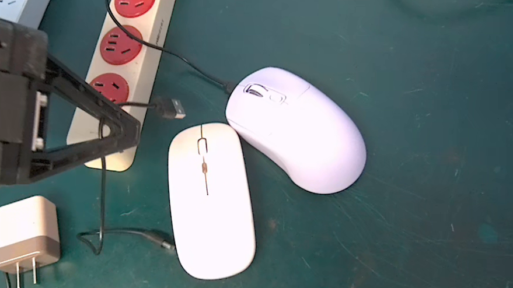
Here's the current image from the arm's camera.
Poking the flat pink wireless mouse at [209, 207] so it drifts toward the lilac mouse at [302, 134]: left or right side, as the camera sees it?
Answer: Left
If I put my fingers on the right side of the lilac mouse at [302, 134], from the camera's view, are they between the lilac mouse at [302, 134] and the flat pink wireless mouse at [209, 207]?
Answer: No
